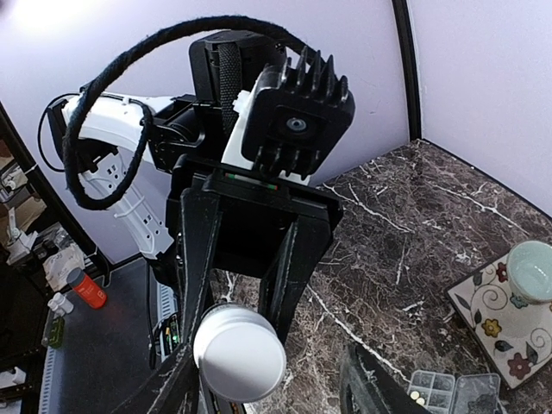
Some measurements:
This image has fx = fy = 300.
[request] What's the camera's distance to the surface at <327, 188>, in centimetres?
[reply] 75.1 centimetres.
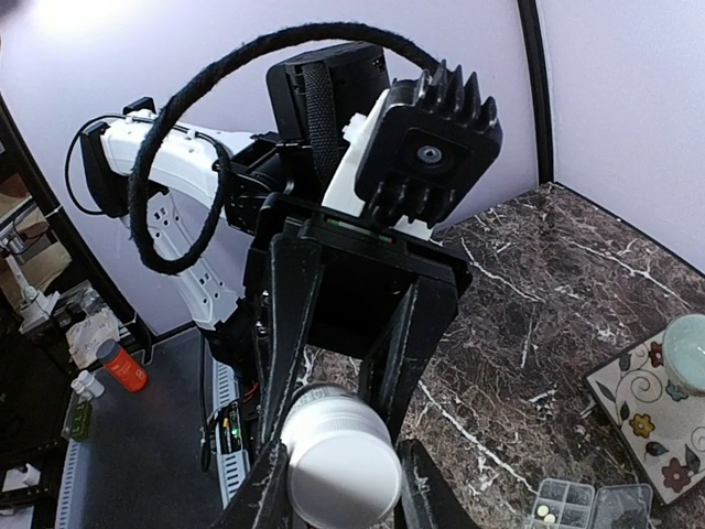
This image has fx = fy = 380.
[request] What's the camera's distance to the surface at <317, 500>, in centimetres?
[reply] 7.9 centimetres.
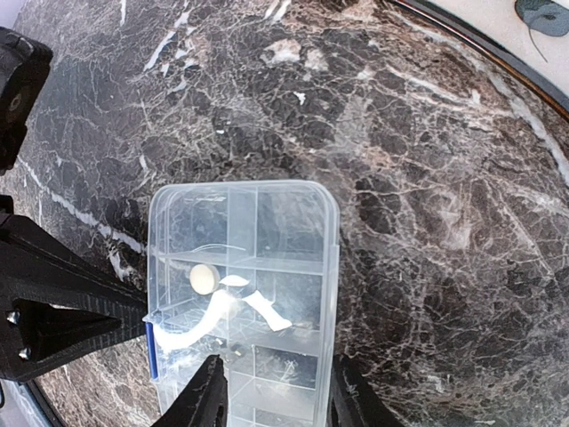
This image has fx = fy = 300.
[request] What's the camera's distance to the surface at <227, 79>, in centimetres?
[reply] 11.9 centimetres.
